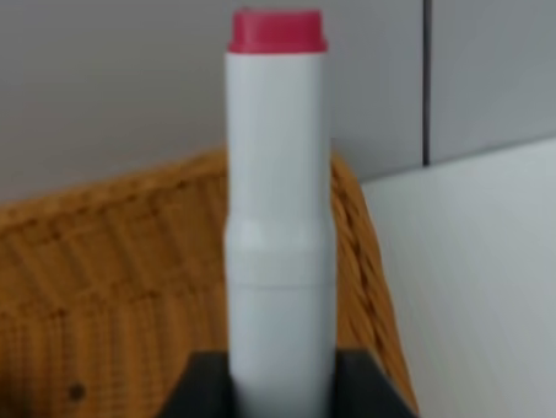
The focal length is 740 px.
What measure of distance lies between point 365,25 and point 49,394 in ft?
0.769

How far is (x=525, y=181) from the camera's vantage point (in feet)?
1.257

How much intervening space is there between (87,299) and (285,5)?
0.189 m

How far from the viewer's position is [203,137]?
14.27 inches

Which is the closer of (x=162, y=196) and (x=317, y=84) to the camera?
(x=317, y=84)

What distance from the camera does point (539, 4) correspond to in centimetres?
32.0

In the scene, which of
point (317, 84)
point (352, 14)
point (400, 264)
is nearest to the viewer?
point (317, 84)

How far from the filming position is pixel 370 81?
345 mm

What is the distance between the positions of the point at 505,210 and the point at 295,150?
0.305 metres

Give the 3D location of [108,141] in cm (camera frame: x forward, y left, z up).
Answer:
(35.6, 8.2, 3.2)

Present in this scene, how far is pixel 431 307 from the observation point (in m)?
0.364

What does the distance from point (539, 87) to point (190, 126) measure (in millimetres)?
170

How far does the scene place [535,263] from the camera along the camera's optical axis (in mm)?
364

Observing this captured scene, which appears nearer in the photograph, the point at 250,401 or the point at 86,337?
the point at 250,401

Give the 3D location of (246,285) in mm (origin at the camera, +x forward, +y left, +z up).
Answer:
(99, 4, -10)

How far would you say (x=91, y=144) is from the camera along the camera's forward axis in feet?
1.168

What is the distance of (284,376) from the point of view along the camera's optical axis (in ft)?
0.334

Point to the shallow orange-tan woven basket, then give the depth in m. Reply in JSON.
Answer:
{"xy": [50, 272], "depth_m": 0.377}
